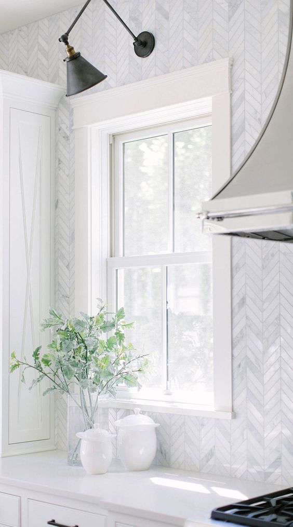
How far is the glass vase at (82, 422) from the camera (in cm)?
278.9
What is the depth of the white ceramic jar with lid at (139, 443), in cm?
263.5
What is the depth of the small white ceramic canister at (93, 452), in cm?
259.8
